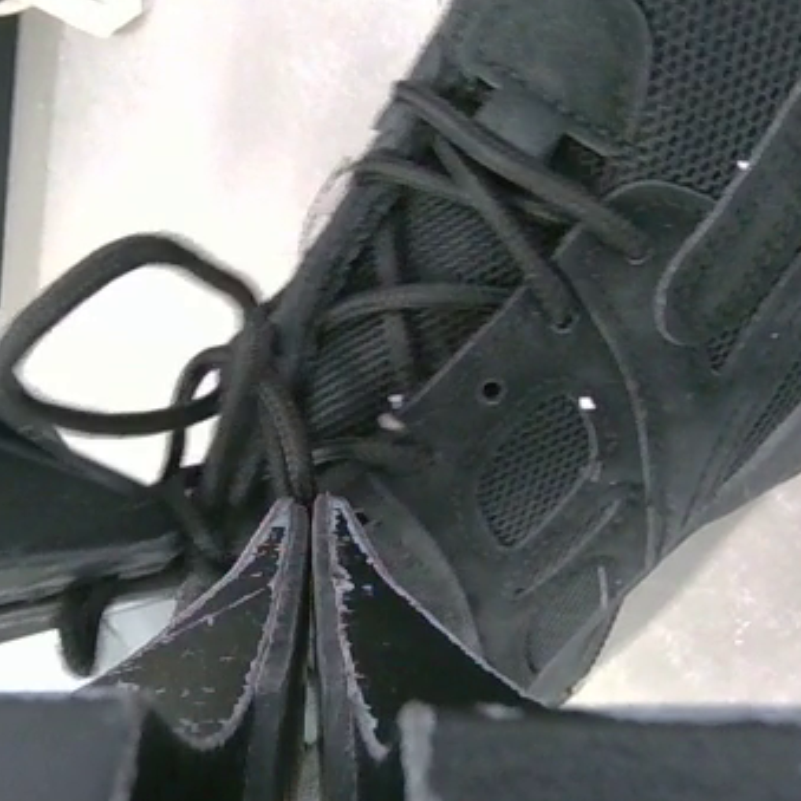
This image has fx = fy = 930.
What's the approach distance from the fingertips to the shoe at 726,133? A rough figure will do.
approximately 3 centimeters
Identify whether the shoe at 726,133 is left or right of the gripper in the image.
right
